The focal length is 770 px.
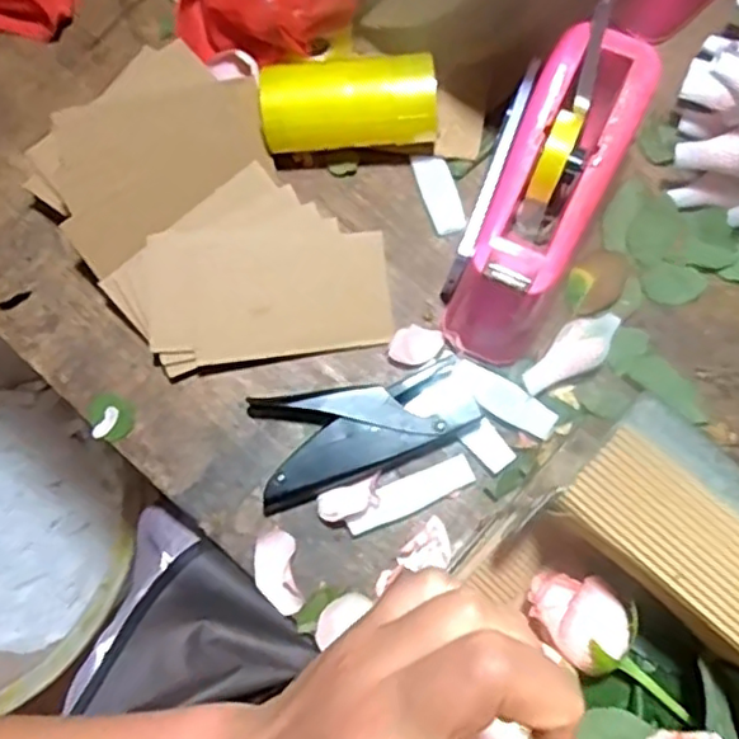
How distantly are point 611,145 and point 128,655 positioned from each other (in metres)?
0.452

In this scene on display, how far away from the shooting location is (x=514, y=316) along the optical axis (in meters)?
0.465

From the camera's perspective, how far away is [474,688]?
21.0 cm

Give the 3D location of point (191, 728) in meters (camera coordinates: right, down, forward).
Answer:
(-0.065, 0.131, 0.283)

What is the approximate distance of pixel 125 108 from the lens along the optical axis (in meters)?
0.517

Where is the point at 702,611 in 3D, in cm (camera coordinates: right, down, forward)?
(13.9, 10.1, 32.3)

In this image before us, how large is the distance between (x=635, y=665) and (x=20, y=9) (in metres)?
0.605

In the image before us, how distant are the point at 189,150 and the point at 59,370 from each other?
179 millimetres

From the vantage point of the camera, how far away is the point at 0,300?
21.51 inches

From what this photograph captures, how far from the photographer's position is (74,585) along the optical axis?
1.191 m

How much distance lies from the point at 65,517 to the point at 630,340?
995 mm

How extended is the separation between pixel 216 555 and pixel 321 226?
233 mm

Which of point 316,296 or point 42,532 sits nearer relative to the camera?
point 316,296

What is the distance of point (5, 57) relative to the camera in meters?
0.586

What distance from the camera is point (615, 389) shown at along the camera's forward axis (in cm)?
52.0

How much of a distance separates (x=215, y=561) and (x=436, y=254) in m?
0.261

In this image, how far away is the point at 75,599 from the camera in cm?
118.5

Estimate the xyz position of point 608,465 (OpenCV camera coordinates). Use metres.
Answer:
(0.102, 0.041, 0.329)

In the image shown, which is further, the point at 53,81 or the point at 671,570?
the point at 53,81

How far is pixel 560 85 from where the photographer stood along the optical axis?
1.599ft

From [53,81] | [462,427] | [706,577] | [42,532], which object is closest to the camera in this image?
[706,577]

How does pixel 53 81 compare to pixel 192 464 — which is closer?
pixel 192 464

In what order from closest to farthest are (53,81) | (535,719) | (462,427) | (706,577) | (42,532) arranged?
(535,719) → (706,577) → (462,427) → (53,81) → (42,532)
